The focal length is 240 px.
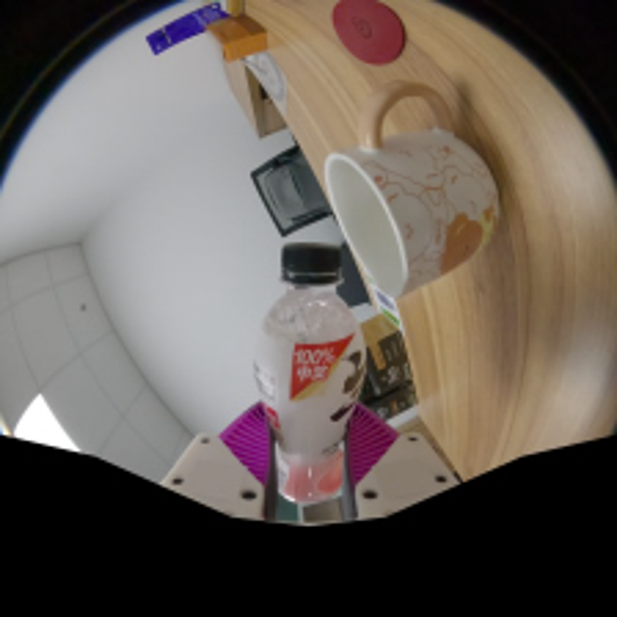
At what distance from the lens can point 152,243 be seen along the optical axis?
148.3 centimetres

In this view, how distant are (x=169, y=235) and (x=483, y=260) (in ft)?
5.984

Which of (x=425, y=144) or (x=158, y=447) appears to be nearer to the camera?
(x=425, y=144)

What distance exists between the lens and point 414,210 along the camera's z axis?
0.272 ft

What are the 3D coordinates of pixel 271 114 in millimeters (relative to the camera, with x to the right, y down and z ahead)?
(-175, -897, 833)

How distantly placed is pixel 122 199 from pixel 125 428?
1.820 m

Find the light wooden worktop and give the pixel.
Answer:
[524, 304]

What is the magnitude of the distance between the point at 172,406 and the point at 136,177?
206.3 cm

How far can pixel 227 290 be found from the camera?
64.56 inches

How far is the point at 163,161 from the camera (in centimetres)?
129.2

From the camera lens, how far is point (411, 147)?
0.084 m

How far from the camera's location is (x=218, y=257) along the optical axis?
156.5cm

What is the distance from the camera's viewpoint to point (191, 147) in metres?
1.290

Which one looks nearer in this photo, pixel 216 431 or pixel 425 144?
pixel 425 144

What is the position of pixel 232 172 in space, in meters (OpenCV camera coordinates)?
(-0.518, -0.921, 1.393)

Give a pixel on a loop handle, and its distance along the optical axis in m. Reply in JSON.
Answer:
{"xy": [373, 114], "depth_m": 0.073}

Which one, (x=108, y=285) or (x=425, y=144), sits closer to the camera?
(x=425, y=144)

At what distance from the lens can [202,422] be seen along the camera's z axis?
78.08 inches

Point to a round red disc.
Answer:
(367, 28)

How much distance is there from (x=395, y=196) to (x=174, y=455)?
2.419m
